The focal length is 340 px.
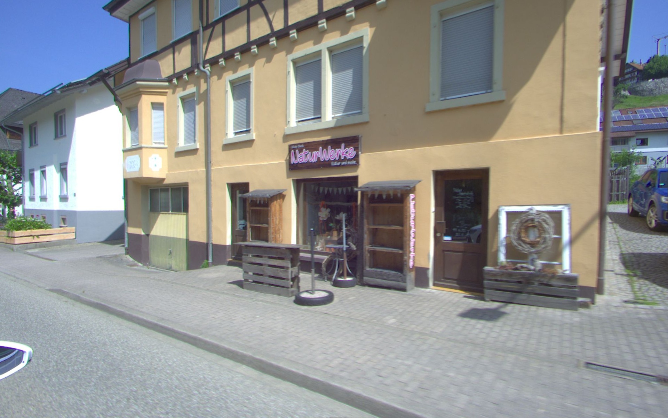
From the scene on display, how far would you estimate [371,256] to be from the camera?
668 cm

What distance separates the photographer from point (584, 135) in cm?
488

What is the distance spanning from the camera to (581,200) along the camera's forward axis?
16.1 ft

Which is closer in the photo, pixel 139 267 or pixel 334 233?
pixel 334 233

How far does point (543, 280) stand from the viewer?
4836mm

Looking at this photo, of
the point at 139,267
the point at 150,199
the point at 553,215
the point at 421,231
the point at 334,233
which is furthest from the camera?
the point at 150,199

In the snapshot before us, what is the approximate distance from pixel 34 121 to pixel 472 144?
26.8 meters

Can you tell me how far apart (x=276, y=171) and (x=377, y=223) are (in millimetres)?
3166

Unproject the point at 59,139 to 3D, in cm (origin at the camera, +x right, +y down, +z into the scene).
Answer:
(-1512, -399, 1878)

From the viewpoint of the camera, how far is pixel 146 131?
11.5 m

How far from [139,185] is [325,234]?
28.4 ft

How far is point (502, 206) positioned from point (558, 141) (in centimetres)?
118

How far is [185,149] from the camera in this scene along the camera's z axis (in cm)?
1093

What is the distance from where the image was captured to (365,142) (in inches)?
275

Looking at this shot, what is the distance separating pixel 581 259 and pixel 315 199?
5956mm

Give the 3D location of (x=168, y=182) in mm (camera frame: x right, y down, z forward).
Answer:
(-5644, -1080, 11592)

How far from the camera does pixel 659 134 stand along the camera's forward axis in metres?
54.9

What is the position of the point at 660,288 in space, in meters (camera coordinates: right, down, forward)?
(5.04, 1.08, 5.27)

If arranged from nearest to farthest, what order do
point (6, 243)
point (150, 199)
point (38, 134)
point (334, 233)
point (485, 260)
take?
point (485, 260)
point (334, 233)
point (150, 199)
point (6, 243)
point (38, 134)

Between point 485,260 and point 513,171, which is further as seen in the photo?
point 485,260

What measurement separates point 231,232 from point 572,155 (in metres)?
8.19

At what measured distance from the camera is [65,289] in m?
7.06

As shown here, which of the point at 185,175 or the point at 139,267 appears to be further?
the point at 139,267
